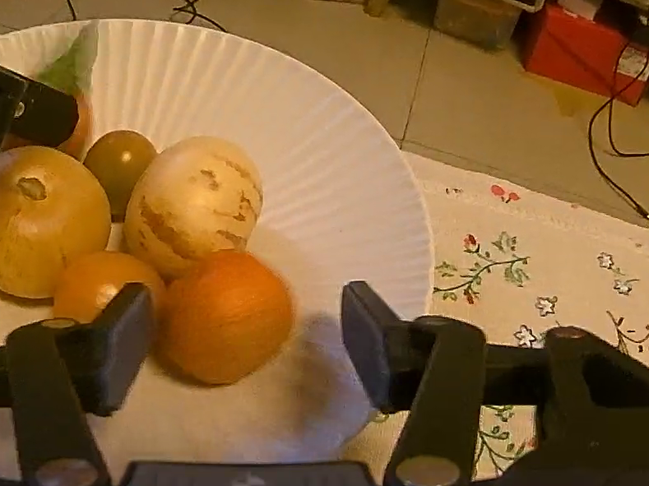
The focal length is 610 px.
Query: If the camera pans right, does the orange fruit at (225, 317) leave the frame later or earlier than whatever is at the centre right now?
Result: Earlier
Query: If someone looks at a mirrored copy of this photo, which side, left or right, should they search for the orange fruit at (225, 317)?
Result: Right
